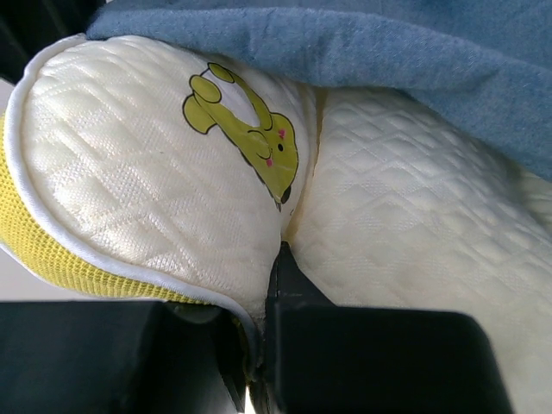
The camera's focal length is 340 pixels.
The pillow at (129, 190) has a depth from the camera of 0.08 m.
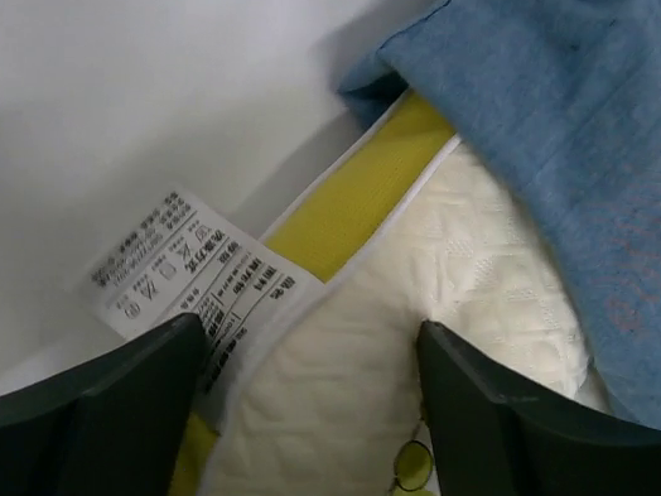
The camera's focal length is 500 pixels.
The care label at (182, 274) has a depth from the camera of 0.15 m.
